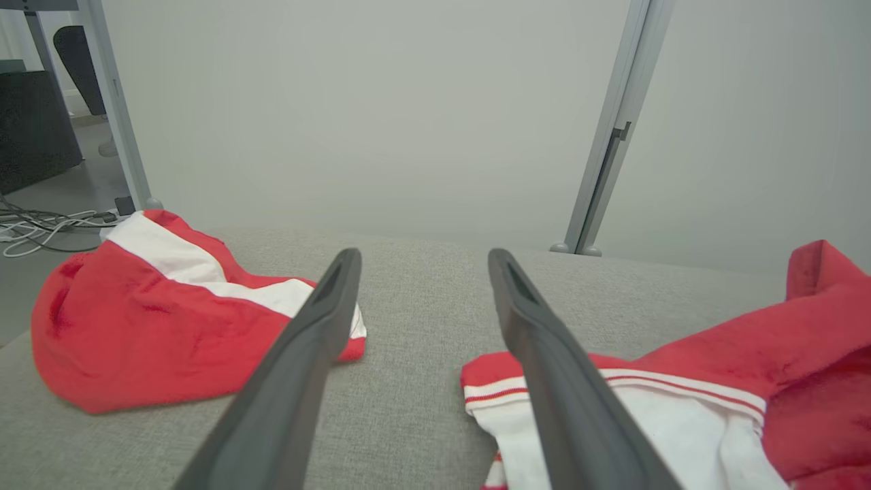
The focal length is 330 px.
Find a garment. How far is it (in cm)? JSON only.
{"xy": [158, 322], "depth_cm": 22.5}
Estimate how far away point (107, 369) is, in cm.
20.4
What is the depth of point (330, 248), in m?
0.404
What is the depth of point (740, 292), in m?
0.371
